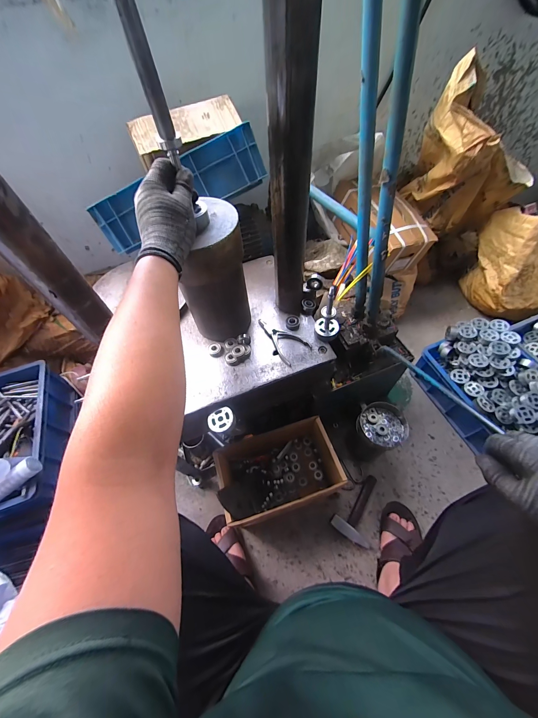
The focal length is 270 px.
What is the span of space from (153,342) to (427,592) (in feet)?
1.85

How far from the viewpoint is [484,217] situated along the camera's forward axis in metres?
1.09

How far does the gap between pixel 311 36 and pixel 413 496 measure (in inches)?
40.89

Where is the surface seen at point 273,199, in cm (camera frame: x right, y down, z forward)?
(0.8, -26.3, 44.9)

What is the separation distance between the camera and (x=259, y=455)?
88.2 centimetres

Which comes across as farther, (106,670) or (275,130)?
(275,130)

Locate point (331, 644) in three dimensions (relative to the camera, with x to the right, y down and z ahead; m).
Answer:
(0.070, 0.322, 0.307)

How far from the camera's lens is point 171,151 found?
14.17 inches

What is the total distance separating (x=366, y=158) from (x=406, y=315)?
850 mm

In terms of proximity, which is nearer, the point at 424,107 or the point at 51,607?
the point at 51,607

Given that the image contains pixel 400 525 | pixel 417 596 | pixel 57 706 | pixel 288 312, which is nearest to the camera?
pixel 57 706

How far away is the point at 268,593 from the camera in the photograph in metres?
0.73

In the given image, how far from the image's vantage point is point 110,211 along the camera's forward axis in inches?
25.93

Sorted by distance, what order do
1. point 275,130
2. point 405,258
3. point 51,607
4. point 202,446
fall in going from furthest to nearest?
point 405,258
point 202,446
point 275,130
point 51,607

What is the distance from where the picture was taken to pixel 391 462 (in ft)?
2.93

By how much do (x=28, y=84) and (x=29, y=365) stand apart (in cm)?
74.1

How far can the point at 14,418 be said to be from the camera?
0.81 m

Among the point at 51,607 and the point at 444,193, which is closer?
the point at 51,607

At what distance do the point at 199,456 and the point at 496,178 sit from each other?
51.53 inches

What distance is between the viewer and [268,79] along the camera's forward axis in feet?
1.10

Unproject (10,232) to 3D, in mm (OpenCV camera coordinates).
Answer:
(-321, -157, 338)

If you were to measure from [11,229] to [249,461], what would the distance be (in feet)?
2.49

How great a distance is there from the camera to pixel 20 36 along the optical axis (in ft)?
1.93
